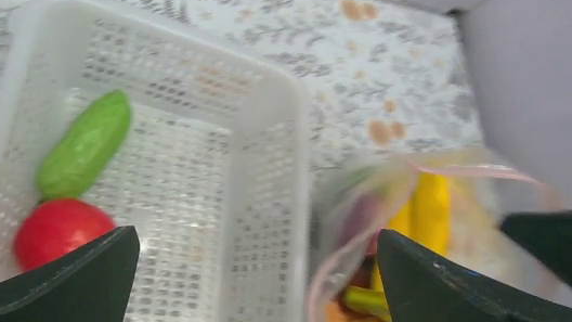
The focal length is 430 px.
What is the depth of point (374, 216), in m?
0.423
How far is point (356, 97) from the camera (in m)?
0.617
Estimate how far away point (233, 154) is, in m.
0.491
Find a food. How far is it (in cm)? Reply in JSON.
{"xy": [63, 223], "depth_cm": 32.4}
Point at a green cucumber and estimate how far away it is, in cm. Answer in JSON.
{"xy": [75, 164], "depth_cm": 36.6}
